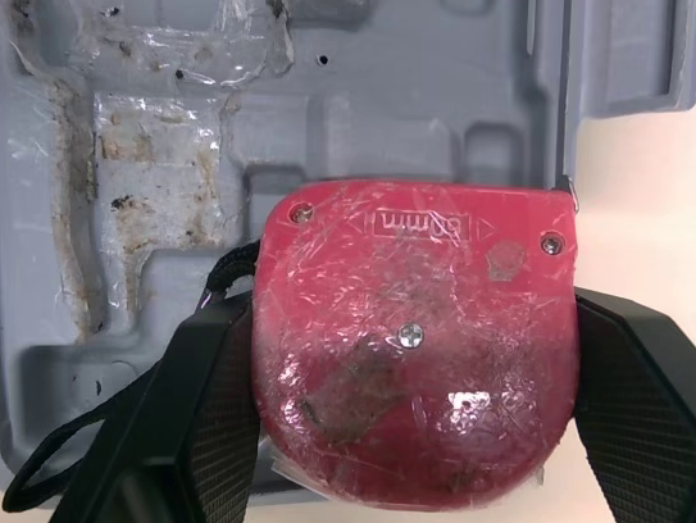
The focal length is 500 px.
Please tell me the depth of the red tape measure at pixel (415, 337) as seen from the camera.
~0.084 metres
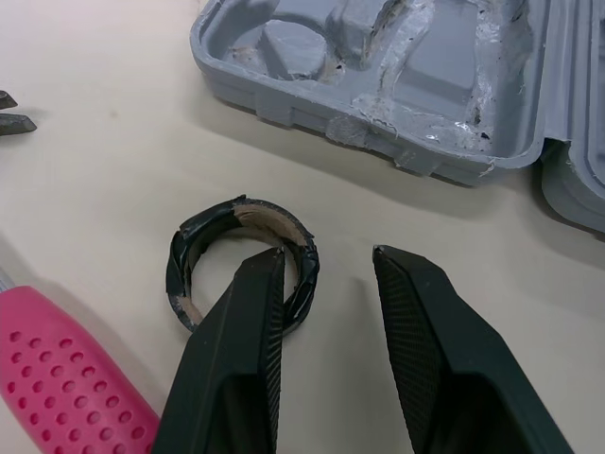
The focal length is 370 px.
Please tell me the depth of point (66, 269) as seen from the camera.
~0.107 metres
